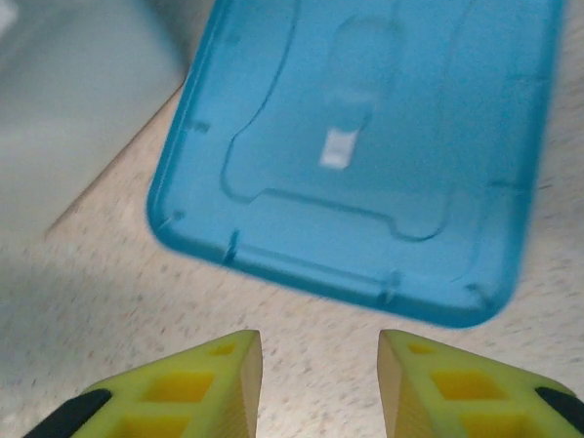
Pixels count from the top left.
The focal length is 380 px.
direction to move the blue lid to reach the white bin seen at (92, 64), left or right: left
For the white bin seen at (92, 64) versus the blue lid in the camera frame, the vertical direction is up.
